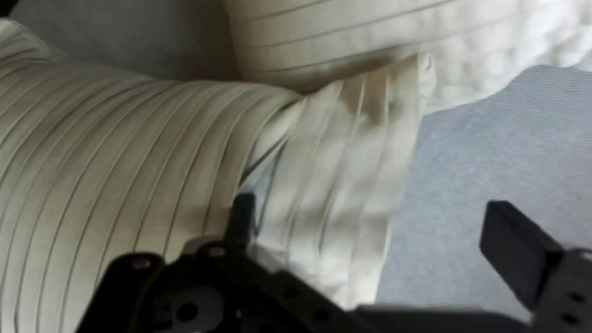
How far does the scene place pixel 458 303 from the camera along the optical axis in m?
0.283

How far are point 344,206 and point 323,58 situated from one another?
0.071 m

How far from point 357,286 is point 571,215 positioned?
177mm

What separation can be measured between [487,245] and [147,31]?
10.72 inches

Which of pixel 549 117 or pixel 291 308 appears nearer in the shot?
pixel 291 308

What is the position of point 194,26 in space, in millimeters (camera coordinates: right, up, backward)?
(-73, 101, -306)

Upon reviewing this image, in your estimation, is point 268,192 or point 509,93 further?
point 509,93

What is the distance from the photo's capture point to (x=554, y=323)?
83 millimetres

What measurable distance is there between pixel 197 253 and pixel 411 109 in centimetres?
10.4

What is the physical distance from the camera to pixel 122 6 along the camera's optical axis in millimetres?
321

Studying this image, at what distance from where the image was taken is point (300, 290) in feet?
0.301

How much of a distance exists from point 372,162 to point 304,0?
7.3cm

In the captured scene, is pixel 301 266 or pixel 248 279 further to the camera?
pixel 301 266

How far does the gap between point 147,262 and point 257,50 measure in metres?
0.131

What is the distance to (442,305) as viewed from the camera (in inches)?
11.24

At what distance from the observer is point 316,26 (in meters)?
0.183

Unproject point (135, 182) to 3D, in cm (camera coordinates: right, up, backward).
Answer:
(-6.7, -0.7, -17.6)

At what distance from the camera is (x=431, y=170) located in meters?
0.281

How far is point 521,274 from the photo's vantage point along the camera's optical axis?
13.6 cm

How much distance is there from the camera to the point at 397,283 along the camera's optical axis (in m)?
0.292

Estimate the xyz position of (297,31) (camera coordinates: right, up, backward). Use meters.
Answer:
(0.001, 0.059, -0.188)

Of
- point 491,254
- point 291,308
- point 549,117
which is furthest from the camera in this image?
point 549,117

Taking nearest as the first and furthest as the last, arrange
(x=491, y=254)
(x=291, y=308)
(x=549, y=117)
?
(x=291, y=308), (x=491, y=254), (x=549, y=117)
